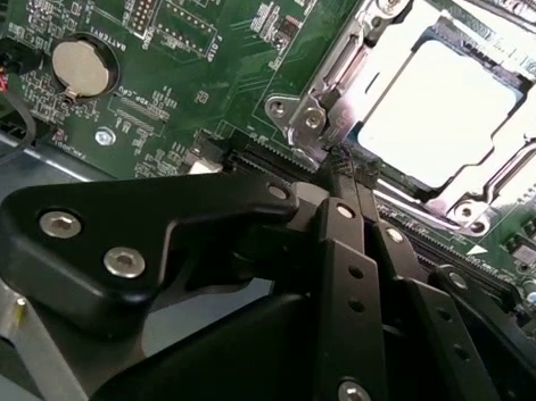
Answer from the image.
How much is the width of the round coin battery at (81, 64)? No need to be exact. 2 centimeters
Not the pixel distance, the real one: how far is the round coin battery at (81, 64) from the cpu cover at (390, 60)? No need to be exact. 11 centimeters
